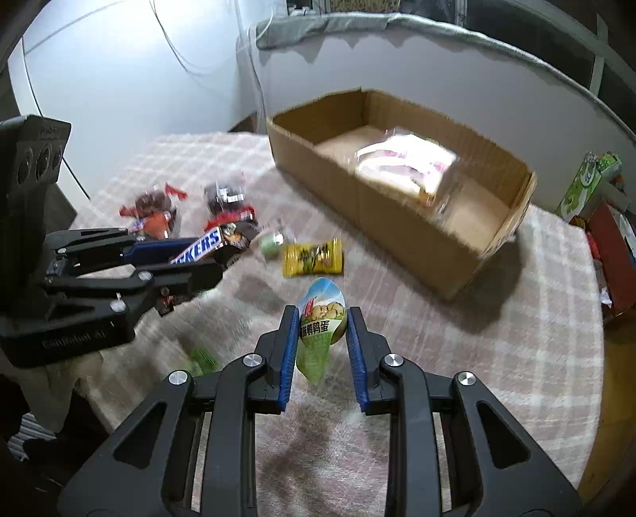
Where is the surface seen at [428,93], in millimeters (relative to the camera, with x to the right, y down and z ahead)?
(286, -412, 497)

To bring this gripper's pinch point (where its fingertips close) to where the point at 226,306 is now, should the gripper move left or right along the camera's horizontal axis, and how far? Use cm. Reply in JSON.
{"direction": "left", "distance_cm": 7.4}

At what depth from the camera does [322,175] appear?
205 mm

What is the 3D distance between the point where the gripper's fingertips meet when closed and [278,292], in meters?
0.065

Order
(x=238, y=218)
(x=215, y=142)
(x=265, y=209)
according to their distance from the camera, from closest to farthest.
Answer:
(x=238, y=218)
(x=265, y=209)
(x=215, y=142)

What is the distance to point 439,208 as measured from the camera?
0.190 metres

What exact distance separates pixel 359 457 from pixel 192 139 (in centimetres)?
49.6

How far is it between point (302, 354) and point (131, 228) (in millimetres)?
247

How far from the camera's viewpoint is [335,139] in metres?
0.307

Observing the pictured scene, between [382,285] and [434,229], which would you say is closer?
[434,229]

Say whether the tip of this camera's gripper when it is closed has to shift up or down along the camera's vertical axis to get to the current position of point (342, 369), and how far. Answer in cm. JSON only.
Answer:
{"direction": "down", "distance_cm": 4.0}

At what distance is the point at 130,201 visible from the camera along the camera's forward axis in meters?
0.287

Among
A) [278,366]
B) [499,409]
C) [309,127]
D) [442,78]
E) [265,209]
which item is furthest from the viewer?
[442,78]

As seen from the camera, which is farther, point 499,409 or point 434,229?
point 434,229

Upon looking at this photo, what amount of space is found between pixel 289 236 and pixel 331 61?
601 mm

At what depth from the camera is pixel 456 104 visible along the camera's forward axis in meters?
0.482

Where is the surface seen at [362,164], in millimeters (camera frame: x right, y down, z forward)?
(39, -79, 211)

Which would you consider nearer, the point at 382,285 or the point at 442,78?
the point at 382,285

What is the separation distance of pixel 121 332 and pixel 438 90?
71.8 centimetres

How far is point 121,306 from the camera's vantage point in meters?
0.075

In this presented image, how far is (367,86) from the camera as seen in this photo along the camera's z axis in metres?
0.552

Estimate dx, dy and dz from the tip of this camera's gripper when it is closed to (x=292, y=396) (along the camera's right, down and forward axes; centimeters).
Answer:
(-1.8, 5.6, 0.7)

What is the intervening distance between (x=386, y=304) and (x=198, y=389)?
0.140 m

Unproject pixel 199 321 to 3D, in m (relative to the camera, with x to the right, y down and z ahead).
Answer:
(-0.094, 0.055, 0.172)

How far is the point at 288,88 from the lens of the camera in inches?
25.29

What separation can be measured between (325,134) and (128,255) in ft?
0.885

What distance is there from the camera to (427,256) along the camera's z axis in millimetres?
153
